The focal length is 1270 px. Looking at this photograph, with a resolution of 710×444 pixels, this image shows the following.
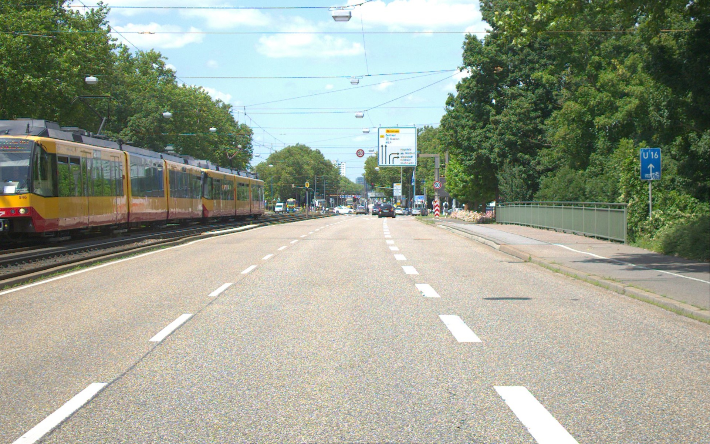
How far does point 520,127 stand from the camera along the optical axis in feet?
247

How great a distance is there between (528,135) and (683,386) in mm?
63830

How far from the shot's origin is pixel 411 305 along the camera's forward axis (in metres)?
17.6

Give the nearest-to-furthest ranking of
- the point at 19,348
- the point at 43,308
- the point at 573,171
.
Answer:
the point at 19,348 → the point at 43,308 → the point at 573,171

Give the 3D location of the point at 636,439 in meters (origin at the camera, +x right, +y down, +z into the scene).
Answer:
(1.80, 1.39, 8.01)

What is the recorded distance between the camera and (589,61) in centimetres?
6767

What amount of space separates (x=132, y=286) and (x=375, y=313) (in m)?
5.64

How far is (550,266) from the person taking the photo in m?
28.2

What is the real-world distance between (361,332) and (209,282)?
26.8ft

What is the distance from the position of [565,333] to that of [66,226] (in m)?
27.5

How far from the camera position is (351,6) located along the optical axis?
43919 mm

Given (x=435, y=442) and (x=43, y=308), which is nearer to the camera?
(x=435, y=442)

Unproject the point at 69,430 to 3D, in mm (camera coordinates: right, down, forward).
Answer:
(-1841, 1375, 8231)

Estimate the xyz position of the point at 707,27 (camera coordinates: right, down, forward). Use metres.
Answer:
(9.98, -5.29, 35.64)

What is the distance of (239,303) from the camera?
17.7 meters

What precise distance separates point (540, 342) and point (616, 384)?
2.97 metres

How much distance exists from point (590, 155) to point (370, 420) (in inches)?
2374

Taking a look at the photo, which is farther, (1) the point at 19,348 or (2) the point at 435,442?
(1) the point at 19,348

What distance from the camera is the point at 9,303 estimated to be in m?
17.2

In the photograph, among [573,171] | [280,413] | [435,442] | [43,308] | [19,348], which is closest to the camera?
[435,442]

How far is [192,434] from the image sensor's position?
8.03 m

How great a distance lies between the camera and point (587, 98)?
68.4 metres

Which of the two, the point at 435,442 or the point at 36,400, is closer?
the point at 435,442
